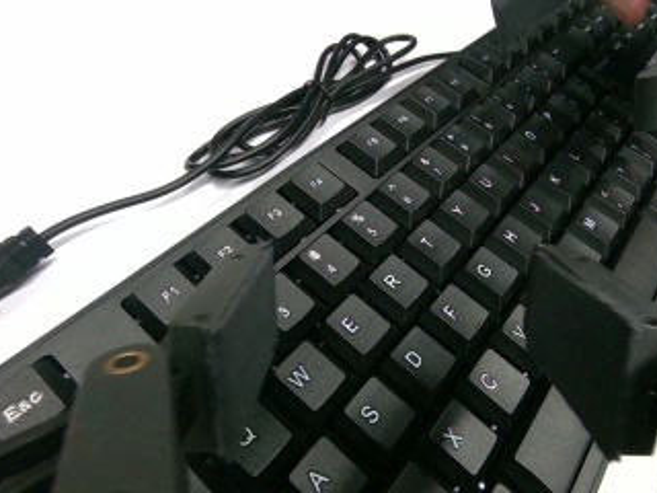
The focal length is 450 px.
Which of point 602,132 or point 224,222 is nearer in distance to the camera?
point 224,222

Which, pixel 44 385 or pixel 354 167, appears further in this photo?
pixel 354 167

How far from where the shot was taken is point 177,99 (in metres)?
0.19

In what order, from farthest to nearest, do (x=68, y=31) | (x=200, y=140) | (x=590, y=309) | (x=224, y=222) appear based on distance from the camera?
(x=68, y=31)
(x=200, y=140)
(x=224, y=222)
(x=590, y=309)

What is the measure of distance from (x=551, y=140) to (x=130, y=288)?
0.16m

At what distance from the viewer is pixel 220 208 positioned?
163mm

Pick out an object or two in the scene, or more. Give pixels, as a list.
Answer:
- black cable (278, 114)

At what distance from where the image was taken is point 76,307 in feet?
0.45

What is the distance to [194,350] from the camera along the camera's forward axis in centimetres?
6.5

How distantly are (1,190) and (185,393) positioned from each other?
0.448 feet

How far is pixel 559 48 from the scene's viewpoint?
21.5 cm

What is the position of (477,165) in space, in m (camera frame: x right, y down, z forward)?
(0.057, -0.031, 0.166)

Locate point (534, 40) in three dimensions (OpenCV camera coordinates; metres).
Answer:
(0.104, -0.104, 0.216)

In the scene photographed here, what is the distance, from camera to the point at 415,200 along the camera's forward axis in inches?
5.72

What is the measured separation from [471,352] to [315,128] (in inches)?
4.58

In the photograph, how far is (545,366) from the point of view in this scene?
3.44 inches

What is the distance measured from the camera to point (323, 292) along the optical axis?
12.7cm

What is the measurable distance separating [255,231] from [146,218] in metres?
0.05
